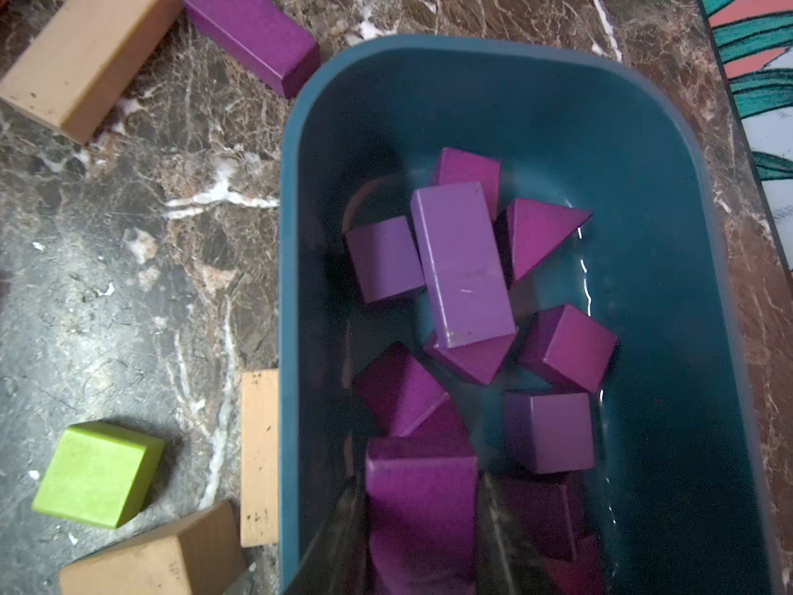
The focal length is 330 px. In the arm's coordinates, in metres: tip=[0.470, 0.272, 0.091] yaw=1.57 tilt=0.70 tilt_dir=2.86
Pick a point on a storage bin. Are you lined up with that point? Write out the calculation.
Storage bin: at (299, 258)
Spot straight below the gripper: (417, 496)
Gap right in the image ~ -0.037 m
Gap up in the image ~ 0.065 m
Image right, in the arm's axes = (cos(yaw), sin(yaw)) = (cos(1.57), sin(1.57)) = (0.001, 1.000)
Image up, in the arm's axes = (-sin(yaw), cos(yaw)) = (-1.000, 0.001)
Move = gap right * image right + gap up * image up = -0.037 * (0.001, 1.000) + 0.065 * (-1.000, 0.001) = (-0.065, -0.037) m
Target = tip + move = (0.470, 0.272) + (-0.065, -0.037) = (0.405, 0.235) m
Length of the move = sqrt((-0.065)**2 + (-0.037)**2) = 0.075 m
Lined up (within 0.02 m)? 0.075 >= 0.02, so no
